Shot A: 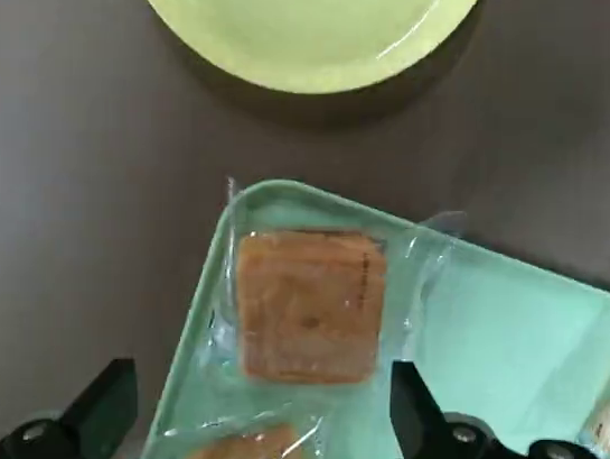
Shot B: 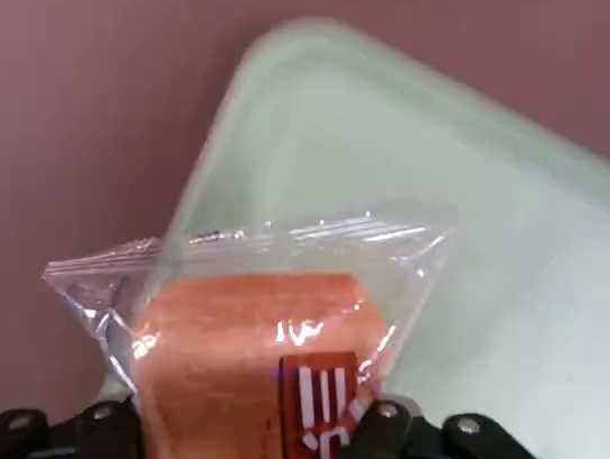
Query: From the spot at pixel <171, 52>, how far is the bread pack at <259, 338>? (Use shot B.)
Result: 0.134 m
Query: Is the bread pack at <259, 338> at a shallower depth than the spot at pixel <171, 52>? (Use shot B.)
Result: yes
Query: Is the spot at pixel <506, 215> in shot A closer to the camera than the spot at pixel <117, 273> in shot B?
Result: no
